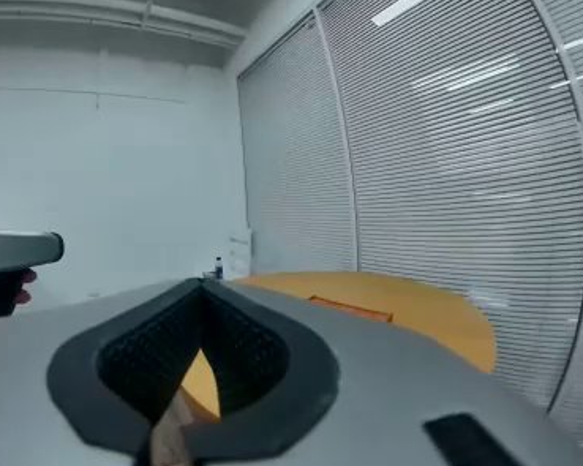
(1) If you measured from the camera, how much farther would the surface at [73, 106] be than the table near [400, 319]?
a: 0.5 m
b: 1.1 m
Solution: a
(2) Which sits further from the lens, the surface at [256, 180] or the surface at [379, 221]?
a: the surface at [379, 221]
b: the surface at [256, 180]
Solution: b
(3) I'm trying to tell which is farther from the camera, the surface at [392, 40] or the surface at [334, 130].
a: the surface at [392, 40]
b: the surface at [334, 130]
Solution: b
(4) depth from camera for the surface at [419, 51]
a: 2.7 m
b: 1.6 m
c: 0.9 m
d: 0.6 m
Solution: c
(5) Depth reading at the surface at [239, 122]?
a: 2.2 m
b: 0.5 m
c: 1.0 m
Solution: a
